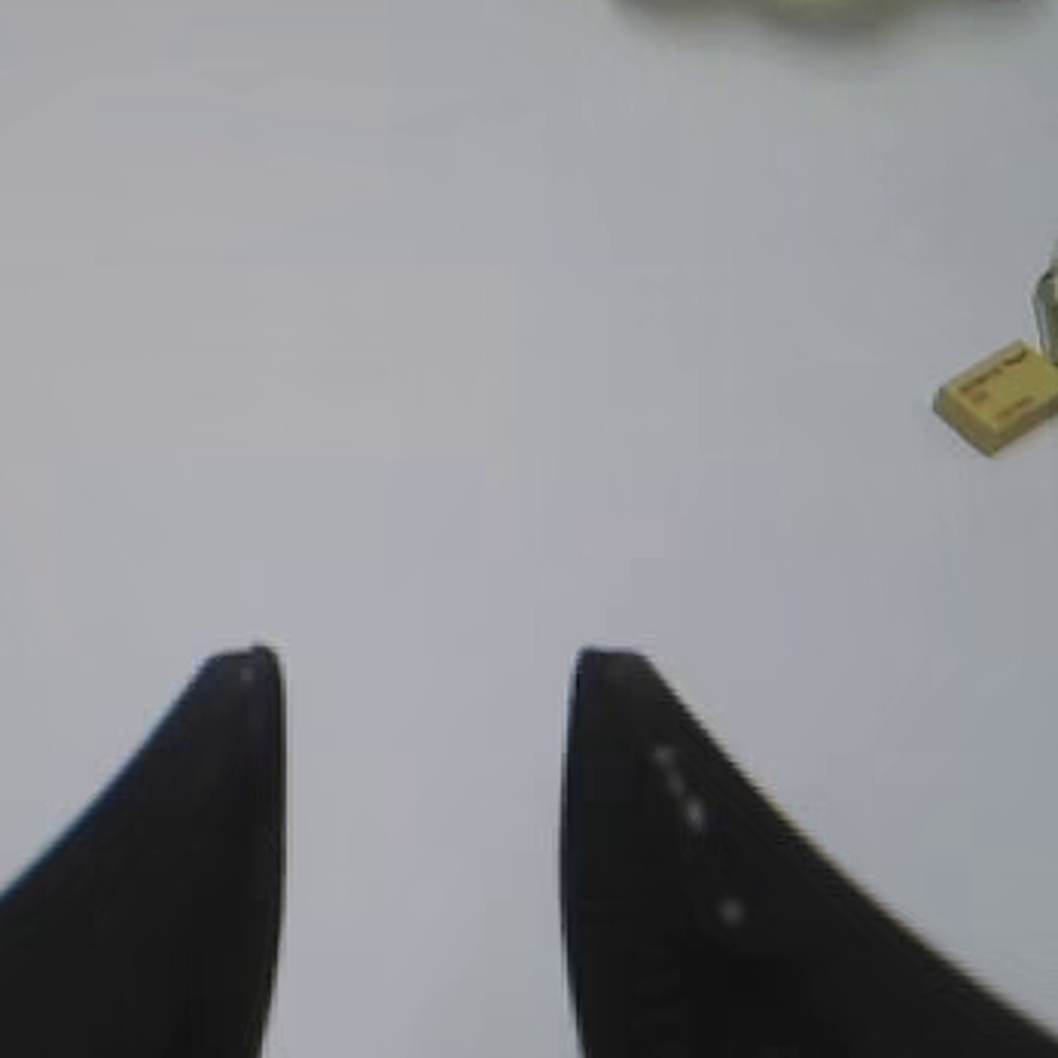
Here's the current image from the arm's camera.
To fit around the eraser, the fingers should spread 23 millimeters.
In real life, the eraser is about 34 millimeters long.
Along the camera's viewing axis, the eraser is 428 millimeters out.
